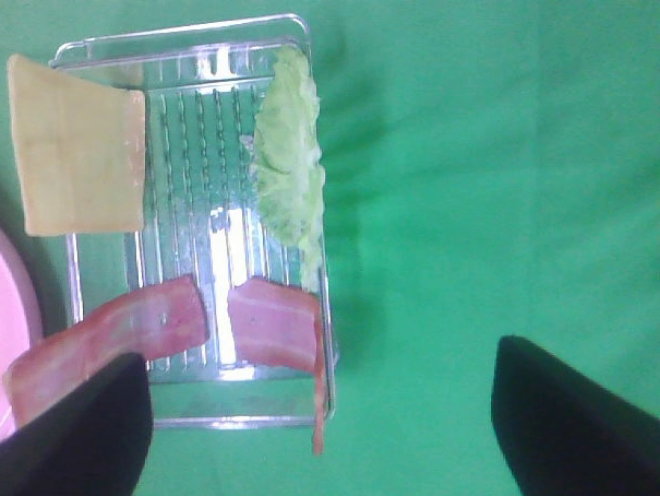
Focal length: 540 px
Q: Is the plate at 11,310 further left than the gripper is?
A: yes
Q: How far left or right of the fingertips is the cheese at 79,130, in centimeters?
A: 11.4 centimeters to the left
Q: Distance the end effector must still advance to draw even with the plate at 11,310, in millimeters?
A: approx. 201 millimeters
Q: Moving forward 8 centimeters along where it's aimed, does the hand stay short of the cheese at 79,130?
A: yes
